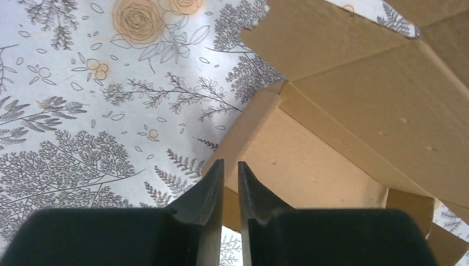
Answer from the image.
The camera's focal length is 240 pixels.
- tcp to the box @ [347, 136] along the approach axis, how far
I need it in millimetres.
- Roughly 40 millimetres.
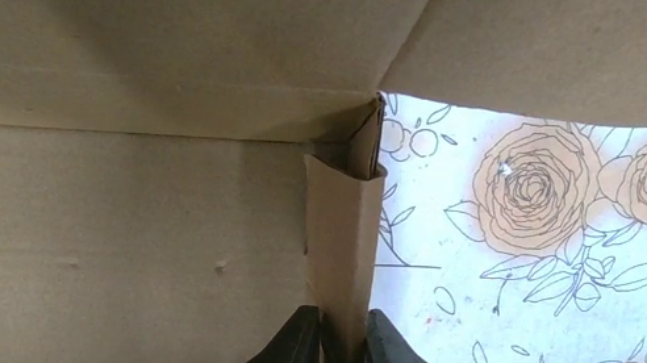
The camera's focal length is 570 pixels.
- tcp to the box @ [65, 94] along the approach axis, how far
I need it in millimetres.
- Roughly 37 millimetres.
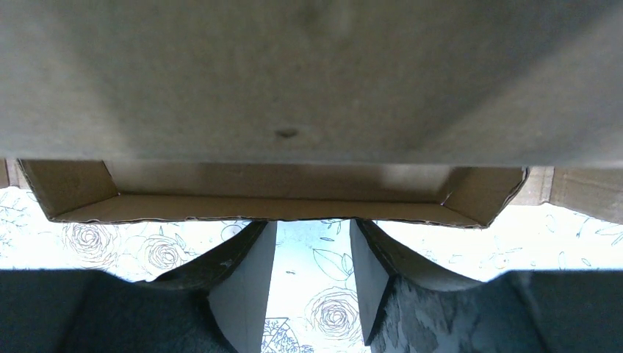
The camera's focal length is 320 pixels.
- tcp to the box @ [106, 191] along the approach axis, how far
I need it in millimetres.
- Roughly 17 millimetres.
